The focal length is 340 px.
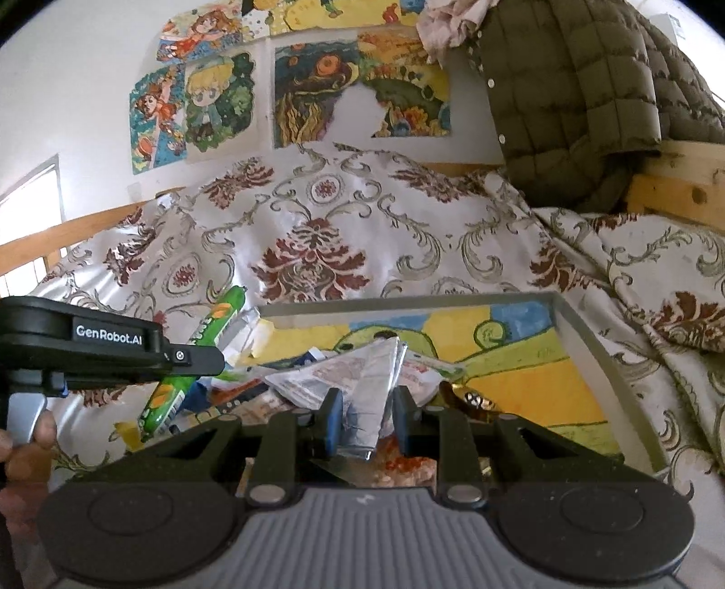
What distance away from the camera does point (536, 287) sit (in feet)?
1.33

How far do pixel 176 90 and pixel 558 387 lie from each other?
124.1 cm

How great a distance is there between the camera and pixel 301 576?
0.118ft

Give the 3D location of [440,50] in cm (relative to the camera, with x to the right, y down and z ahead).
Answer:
(19.1, -68.7, 65.9)

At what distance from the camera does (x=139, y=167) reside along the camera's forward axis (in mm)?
887

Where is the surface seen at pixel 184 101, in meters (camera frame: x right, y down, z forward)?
(-0.591, -0.690, 0.807)

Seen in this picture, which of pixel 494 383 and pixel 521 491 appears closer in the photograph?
pixel 521 491

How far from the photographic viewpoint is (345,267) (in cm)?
44.1

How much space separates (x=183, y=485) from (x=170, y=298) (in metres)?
0.41

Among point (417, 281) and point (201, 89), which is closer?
point (417, 281)

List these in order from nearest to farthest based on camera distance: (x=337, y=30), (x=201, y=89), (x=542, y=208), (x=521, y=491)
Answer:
(x=521, y=491) < (x=542, y=208) < (x=337, y=30) < (x=201, y=89)

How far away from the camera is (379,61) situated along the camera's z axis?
77.6 cm

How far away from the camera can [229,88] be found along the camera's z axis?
80.0cm

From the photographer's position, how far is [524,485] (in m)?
0.05

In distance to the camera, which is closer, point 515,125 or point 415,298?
point 415,298

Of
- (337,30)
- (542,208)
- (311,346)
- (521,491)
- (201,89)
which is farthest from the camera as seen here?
(201,89)

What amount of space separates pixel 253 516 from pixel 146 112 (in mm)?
1286

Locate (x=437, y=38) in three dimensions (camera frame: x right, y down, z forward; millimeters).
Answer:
(185, -721, 644)

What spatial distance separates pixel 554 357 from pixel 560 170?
442 millimetres

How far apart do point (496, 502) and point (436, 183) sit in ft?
1.84

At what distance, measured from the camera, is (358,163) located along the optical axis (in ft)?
1.92

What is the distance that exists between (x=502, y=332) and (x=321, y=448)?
0.27 meters

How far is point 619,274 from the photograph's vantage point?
322 mm
